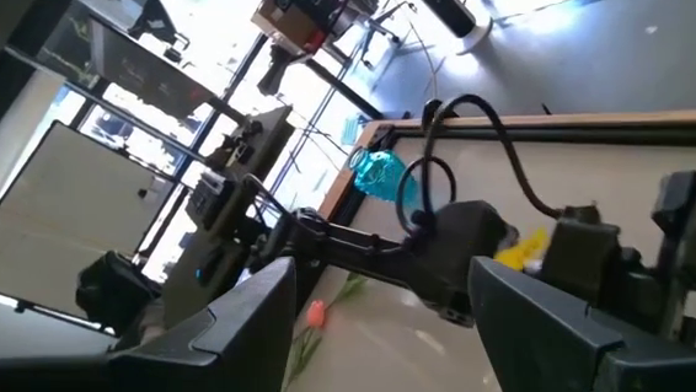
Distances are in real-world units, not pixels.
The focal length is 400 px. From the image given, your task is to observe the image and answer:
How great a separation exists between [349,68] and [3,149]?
2.720m

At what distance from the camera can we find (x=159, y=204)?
2.976m

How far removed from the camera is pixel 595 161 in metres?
0.466

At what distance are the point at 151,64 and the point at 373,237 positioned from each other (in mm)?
952

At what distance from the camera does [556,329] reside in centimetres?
6.7

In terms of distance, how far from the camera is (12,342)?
2730mm

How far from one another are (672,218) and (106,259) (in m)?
1.894

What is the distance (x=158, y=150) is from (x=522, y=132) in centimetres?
316.2

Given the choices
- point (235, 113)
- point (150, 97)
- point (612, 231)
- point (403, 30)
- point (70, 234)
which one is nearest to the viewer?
point (612, 231)

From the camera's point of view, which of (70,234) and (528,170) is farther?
(70,234)

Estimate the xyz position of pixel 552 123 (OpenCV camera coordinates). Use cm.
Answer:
(27.6, -9.8, 53.3)

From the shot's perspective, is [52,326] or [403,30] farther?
[403,30]

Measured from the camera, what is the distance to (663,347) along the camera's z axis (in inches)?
2.34

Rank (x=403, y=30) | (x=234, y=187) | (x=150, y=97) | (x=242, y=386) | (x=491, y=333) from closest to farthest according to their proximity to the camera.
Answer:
(x=242, y=386)
(x=491, y=333)
(x=234, y=187)
(x=150, y=97)
(x=403, y=30)

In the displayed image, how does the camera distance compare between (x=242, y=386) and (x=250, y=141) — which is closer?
(x=242, y=386)

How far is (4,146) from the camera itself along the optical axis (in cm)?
280.3

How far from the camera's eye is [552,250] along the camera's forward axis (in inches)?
9.01

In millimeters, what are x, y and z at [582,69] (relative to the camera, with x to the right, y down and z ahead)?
(1017, -550, 1716)

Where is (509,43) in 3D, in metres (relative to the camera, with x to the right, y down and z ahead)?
(0.907, -0.855, 2.230)

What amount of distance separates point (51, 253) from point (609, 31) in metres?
3.437

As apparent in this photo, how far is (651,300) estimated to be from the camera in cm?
22.4

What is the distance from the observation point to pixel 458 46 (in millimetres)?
2630

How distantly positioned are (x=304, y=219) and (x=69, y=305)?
3.047m
